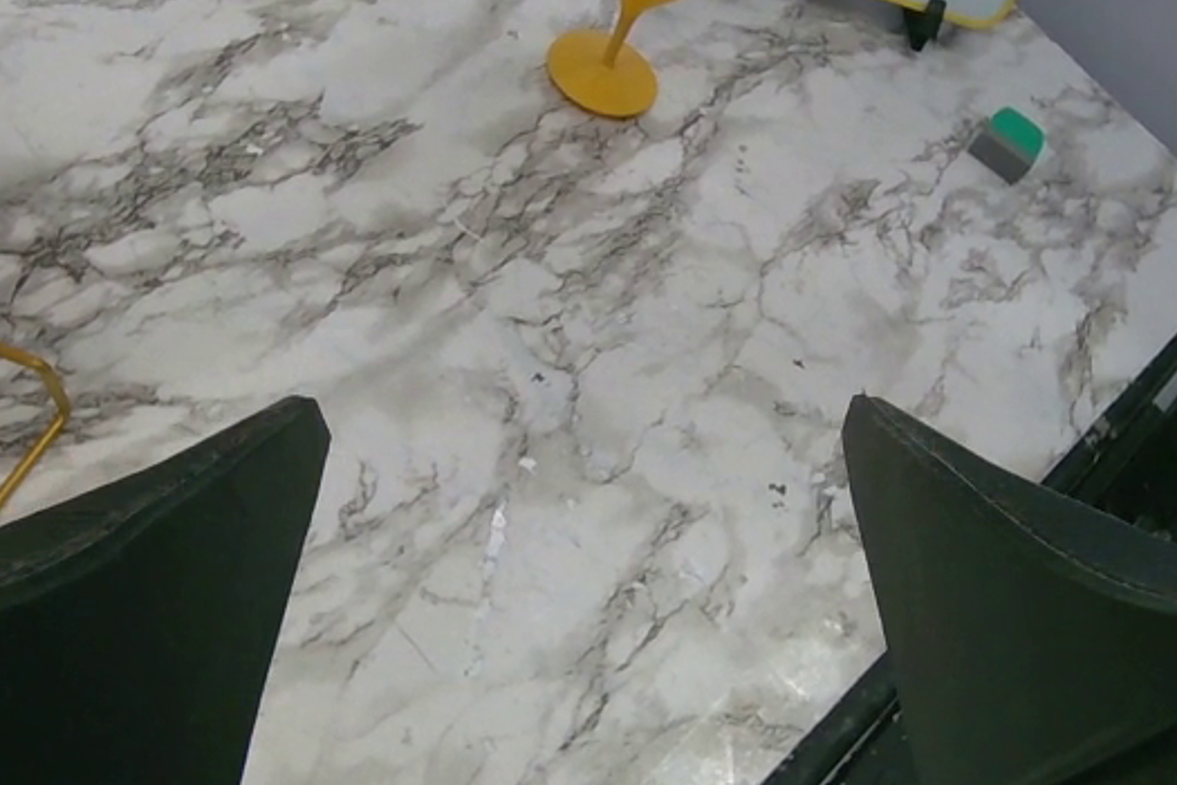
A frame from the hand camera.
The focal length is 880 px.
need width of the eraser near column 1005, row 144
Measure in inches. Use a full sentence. The eraser near column 1005, row 144 is approximately 1.8 inches in width.
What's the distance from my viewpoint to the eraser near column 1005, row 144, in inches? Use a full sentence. Along the camera's viewing axis, the eraser near column 1005, row 144 is 25.1 inches out.
